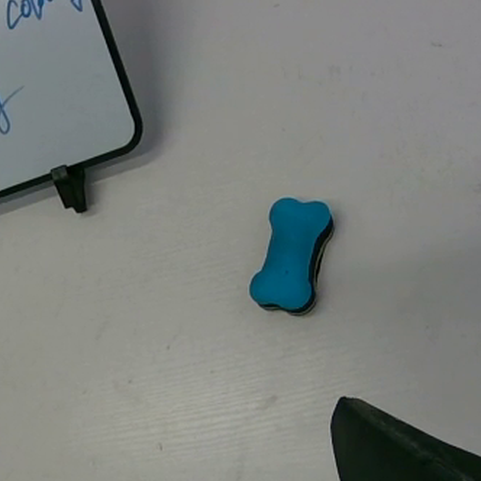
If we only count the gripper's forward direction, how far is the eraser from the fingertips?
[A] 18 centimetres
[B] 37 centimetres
[A]

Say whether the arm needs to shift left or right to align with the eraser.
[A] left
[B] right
[B]

